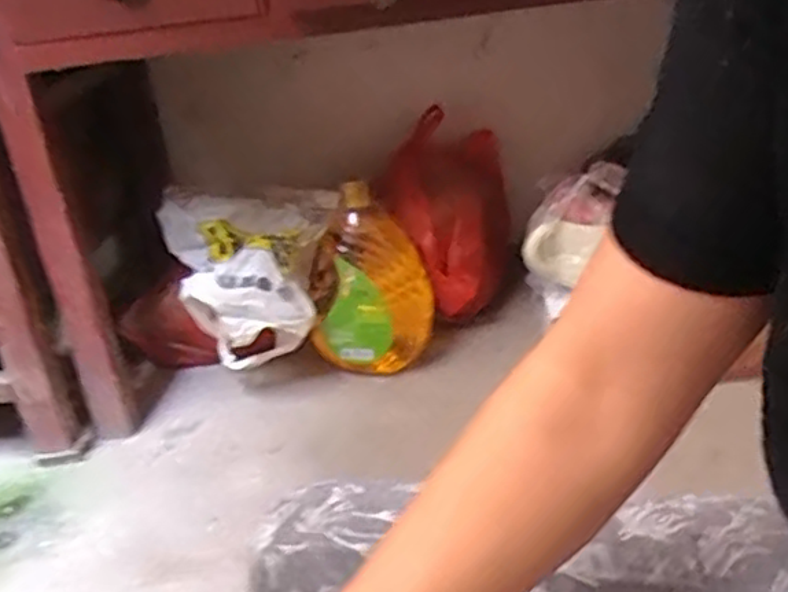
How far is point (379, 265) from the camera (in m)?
1.391
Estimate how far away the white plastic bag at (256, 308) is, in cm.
141.0
